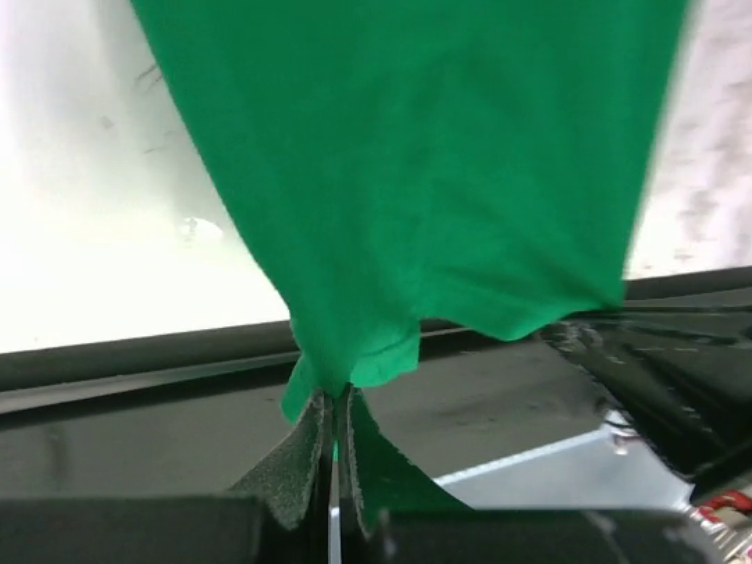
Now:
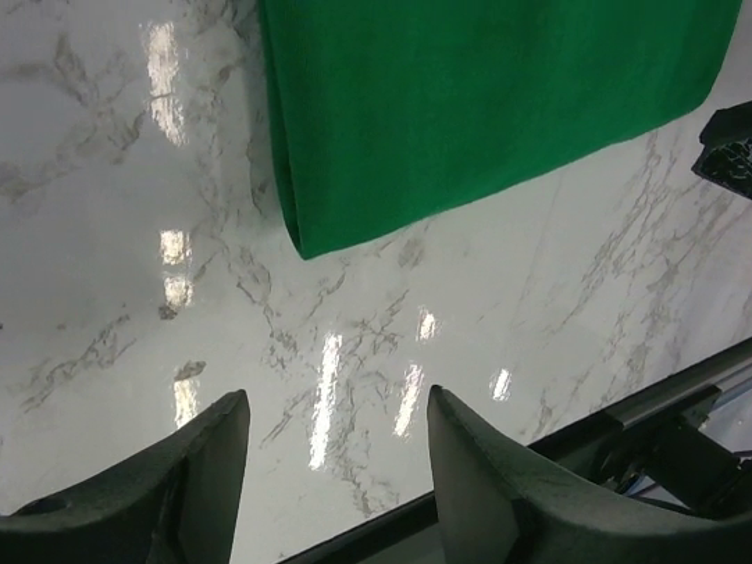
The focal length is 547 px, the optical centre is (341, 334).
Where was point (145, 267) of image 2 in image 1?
out of view
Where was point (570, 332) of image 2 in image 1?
hidden
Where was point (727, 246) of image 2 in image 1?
out of view
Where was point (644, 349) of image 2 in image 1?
[704, 203]
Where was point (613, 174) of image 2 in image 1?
out of view
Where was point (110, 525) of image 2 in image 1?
on the gripper
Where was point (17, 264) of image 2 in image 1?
out of view
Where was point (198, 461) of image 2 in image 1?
on the gripper
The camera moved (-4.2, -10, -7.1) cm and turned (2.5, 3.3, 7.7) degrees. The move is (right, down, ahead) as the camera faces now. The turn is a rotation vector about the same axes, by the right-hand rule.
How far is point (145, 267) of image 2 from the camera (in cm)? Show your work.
In image 1: out of view, so can't triangulate
Depth by eye: about 15.4 cm
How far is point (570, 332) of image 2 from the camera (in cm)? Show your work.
In image 1: hidden, so can't triangulate
Depth by eye: about 32.0 cm
